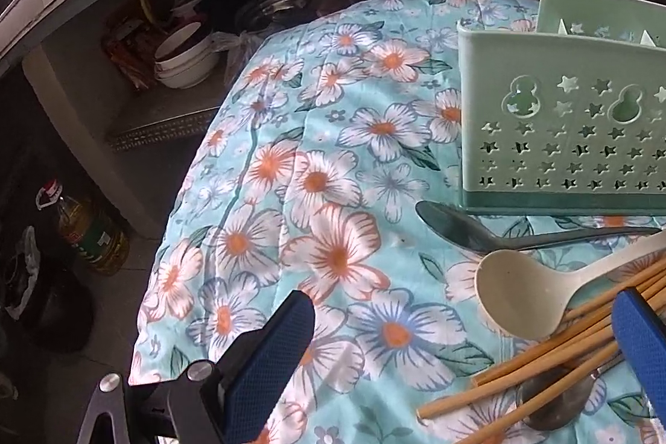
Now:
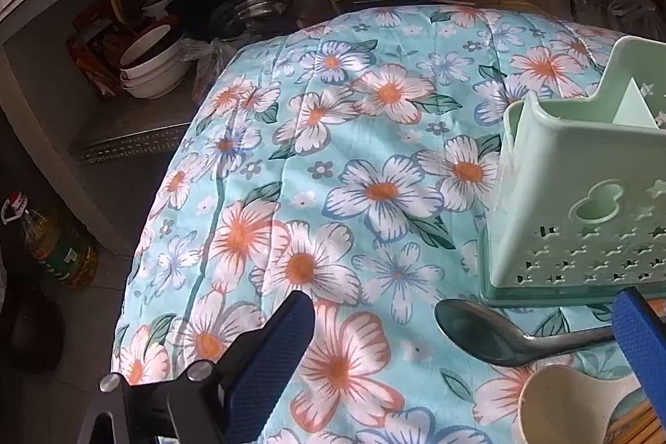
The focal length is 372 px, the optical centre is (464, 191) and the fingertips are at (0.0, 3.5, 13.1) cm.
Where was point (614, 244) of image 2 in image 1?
[552, 144]
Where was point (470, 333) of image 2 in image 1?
[444, 224]
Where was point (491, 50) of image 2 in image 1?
[480, 25]
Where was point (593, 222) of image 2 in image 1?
[524, 117]
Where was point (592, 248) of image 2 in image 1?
[534, 148]
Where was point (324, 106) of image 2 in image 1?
[339, 72]
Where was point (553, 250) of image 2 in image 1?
[502, 148]
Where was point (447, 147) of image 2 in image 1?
[438, 97]
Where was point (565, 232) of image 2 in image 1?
[506, 128]
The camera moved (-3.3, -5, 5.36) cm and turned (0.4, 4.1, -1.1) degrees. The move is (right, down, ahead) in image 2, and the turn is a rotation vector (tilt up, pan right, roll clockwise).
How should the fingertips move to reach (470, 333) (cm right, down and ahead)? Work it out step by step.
Match in image 1: (444, 224)
Lens distortion: small
Corrected for the turn = (444, 224) rotated by (-0.4, -4.1, 1.1) degrees = (416, 226)
Parallax in y = 226 - 333 = -107 px
Pixels from centre = 226 - 191 = 35 px
Depth = (focal length * move down - pixels from centre * move ahead) / parallax = (372 * (-5) - 35 * 5.36) / (-107) = (-1860 - 187.6) / (-107) = -2047.6 / (-107) = 19.1 cm
Right of the camera ~ 0.3 cm
Down from the camera ~ 7.7 cm
From the fingertips = (right, down, depth) - fingertips = (0.3, 7.7, 19.1) - (0.0, 3.5, 13.1) = (0.3, 4.2, 6.0) cm
Between the fingers? no
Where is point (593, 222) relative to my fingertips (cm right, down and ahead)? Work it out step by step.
Match in image 1: (524, 117)
Lens distortion: small
Corrected for the turn = (524, 117) rotated by (-0.4, -4.1, 1.1) degrees = (498, 121)
Parallax in y = 121 - 222 = -101 px
Pixels from centre = 121 - 191 = -70 px
Depth = (focal length * move down - pixels from centre * move ahead) / parallax = (372 * (-5) - (-70) * 5.36) / (-101) = (-1860 - (-375.2)) / (-101) = -1484.8 / (-101) = 14.7 cm
Right of the camera ~ 5.3 cm
Down from the camera ~ 1.3 cm
From the fingertips = (right, down, depth) - fingertips = (5.3, 1.3, 14.7) - (0.0, 3.5, 13.1) = (5.3, -2.2, 1.6) cm
Between the fingers? no
